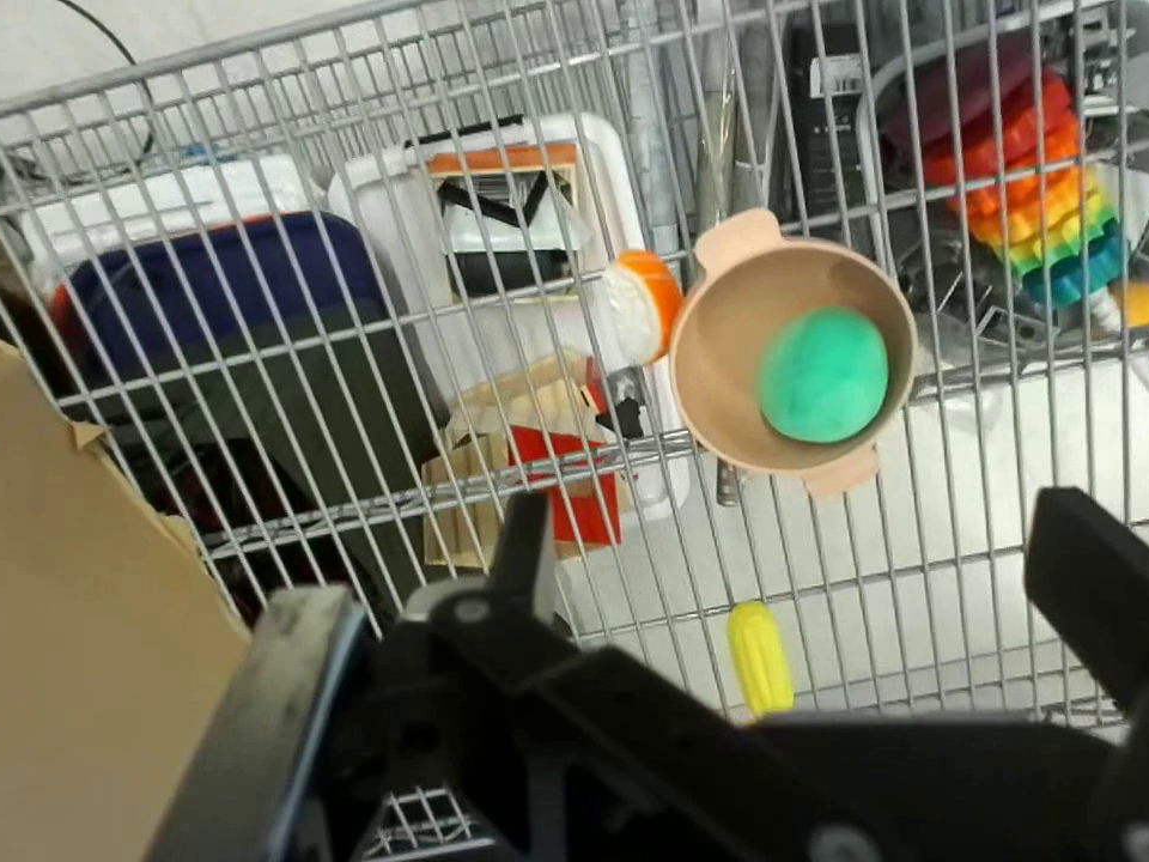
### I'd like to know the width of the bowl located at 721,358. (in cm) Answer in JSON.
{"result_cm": 12.5}

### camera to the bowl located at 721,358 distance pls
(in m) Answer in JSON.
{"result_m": 0.450}

